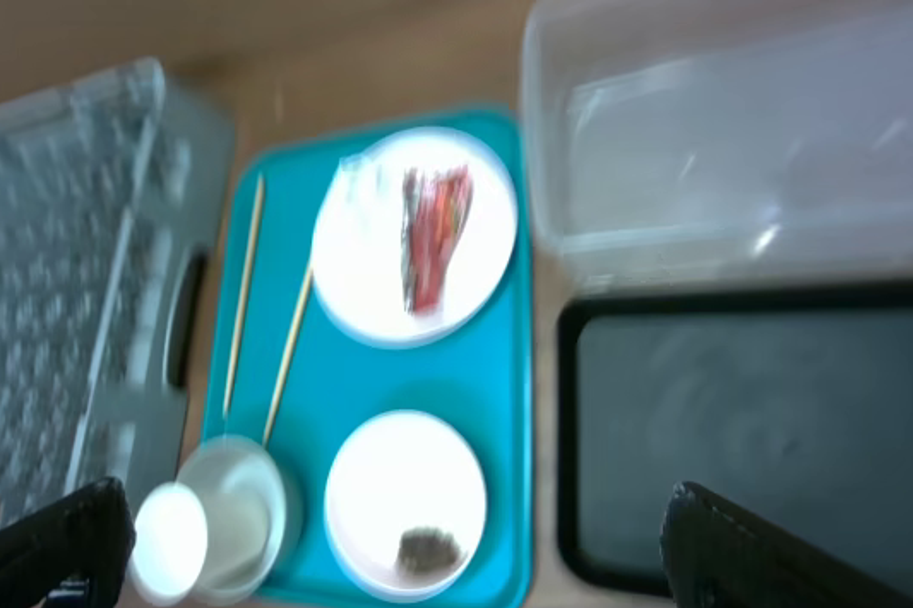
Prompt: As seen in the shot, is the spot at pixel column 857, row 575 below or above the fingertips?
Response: In the shot, the spot at pixel column 857, row 575 is below the fingertips.

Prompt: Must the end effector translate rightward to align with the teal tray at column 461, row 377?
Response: yes

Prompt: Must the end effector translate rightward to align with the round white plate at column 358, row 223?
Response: no

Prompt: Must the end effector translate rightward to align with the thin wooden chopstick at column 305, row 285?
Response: no

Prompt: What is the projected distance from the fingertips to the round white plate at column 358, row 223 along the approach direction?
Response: 16.7 in forward.

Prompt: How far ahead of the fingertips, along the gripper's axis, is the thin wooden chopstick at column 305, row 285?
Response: Approx. 16.3 in.

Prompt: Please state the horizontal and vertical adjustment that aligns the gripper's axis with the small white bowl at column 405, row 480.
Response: Aligning the claw with the small white bowl at column 405, row 480 in the gripper's own frame takes 0.3 in right and 8.8 in down.

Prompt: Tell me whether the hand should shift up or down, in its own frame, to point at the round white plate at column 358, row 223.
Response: To aim directly at the round white plate at column 358, row 223, the end effector must shift, in its own frame, down.

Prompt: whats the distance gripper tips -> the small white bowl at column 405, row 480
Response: It's 13.5 in.

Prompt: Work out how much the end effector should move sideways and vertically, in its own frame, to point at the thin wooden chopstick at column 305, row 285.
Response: It's 3.4 in left and 5.1 in down in the gripper's frame.

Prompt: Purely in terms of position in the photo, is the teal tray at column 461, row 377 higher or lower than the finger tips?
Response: The teal tray at column 461, row 377 is higher in the photo.

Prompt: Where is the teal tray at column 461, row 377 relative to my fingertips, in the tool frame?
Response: The hand-frame displacement from the fingertips to the teal tray at column 461, row 377 is 2.0 in right, 6.4 in down and 12.1 in forward.

